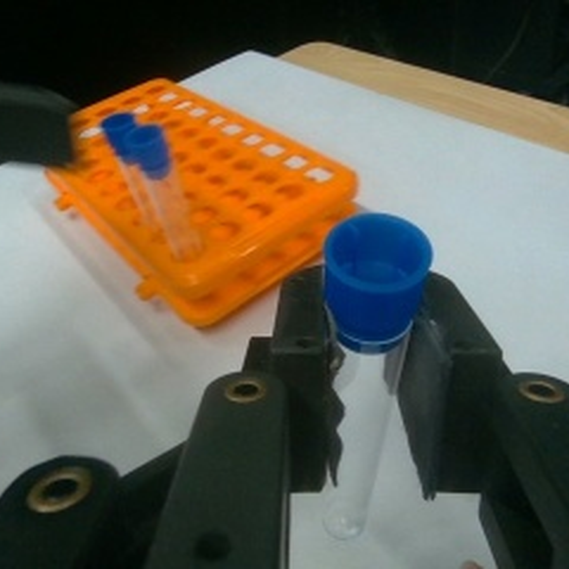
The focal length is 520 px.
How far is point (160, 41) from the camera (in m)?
1.135
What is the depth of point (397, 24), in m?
1.481
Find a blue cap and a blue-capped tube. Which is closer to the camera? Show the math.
Blue cap: at (378, 250), depth: about 7.0 cm
Blue-capped tube: at (155, 171), depth: about 21.7 cm
Comparison: 7.0 < 21.7
Answer: blue cap
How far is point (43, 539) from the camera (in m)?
0.049
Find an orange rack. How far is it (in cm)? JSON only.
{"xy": [269, 193], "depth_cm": 29.3}
